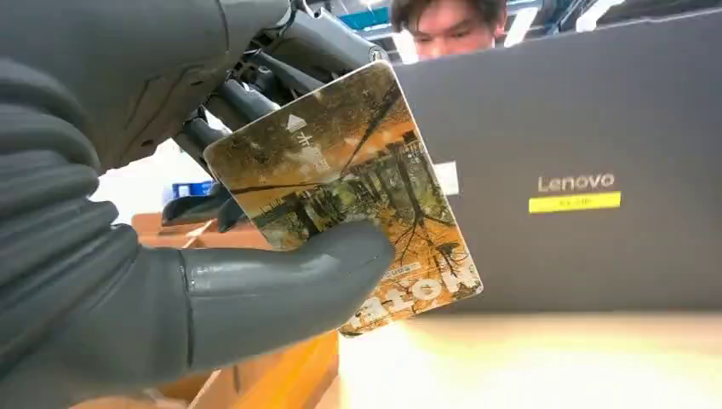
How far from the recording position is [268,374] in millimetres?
208

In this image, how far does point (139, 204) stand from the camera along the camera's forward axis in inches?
22.86

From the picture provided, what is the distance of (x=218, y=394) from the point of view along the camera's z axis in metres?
0.17

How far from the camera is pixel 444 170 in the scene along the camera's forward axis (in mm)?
359
